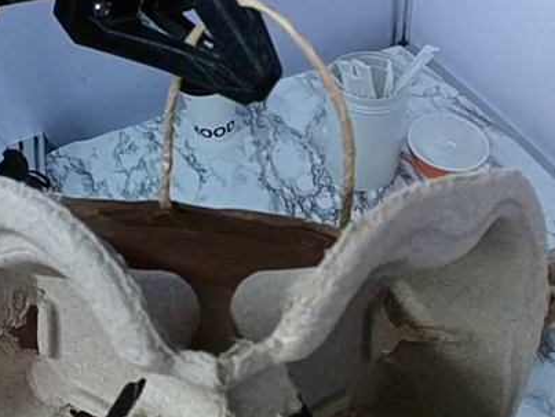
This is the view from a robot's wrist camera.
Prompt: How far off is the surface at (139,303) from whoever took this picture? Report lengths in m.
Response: ~0.061 meters.

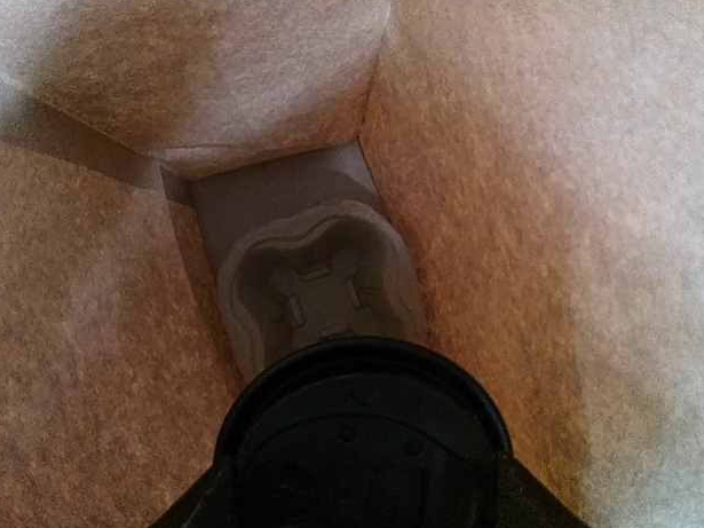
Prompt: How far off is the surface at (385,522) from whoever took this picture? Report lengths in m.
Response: ~0.070 meters.

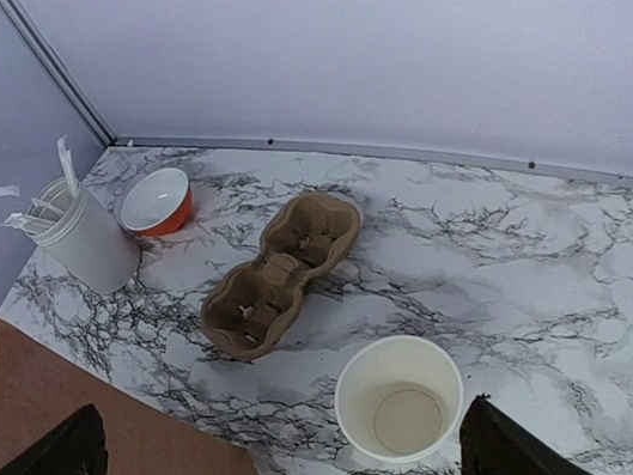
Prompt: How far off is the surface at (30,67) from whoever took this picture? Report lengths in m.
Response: ~0.646 meters.

